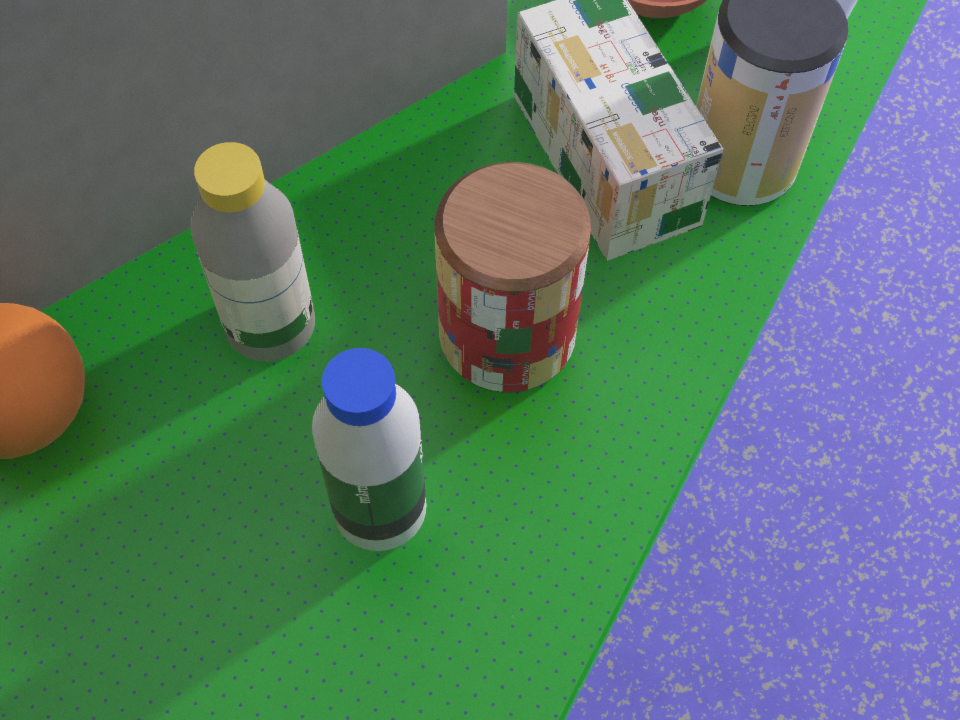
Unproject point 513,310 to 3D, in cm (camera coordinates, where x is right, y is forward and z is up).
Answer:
(1.6, 60.1, 2.3)

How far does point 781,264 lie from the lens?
72.0cm

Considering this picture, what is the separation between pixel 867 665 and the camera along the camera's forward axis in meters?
1.43

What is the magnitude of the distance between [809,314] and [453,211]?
1.13 m

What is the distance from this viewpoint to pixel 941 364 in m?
1.61

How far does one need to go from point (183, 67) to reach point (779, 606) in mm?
1053

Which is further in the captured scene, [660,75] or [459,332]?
[660,75]

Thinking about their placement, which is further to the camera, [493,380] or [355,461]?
[493,380]

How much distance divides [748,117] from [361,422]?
11.08 inches

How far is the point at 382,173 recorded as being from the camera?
74.9 cm

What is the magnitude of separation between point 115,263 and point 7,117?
140 mm

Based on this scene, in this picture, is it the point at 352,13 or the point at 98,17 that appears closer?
the point at 98,17

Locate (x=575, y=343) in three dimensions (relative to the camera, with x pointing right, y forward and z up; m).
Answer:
(0.052, 0.695, 0.009)

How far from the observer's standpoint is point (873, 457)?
1.55 metres

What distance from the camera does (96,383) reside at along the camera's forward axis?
26.83 inches

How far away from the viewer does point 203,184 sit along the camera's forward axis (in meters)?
0.57

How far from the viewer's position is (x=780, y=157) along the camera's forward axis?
697 millimetres
